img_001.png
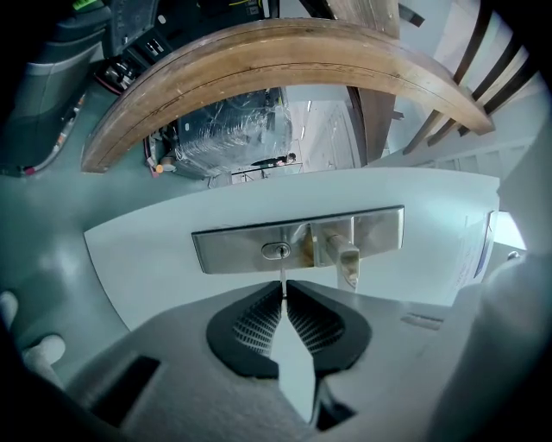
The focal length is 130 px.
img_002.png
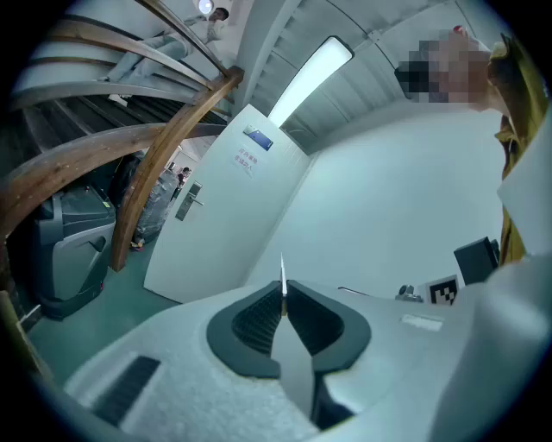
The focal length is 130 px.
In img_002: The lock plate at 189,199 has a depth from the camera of 943 millimetres.
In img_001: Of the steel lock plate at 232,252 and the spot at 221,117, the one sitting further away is the spot at 221,117.
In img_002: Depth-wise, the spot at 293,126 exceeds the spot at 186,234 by 663 millimetres.
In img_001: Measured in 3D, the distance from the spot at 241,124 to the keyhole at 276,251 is 833 millimetres.
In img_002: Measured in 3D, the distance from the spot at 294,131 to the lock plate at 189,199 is 1612 millimetres.
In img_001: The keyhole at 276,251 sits 161 millimetres from the camera.
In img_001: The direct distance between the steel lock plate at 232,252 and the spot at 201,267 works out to 66 millimetres.
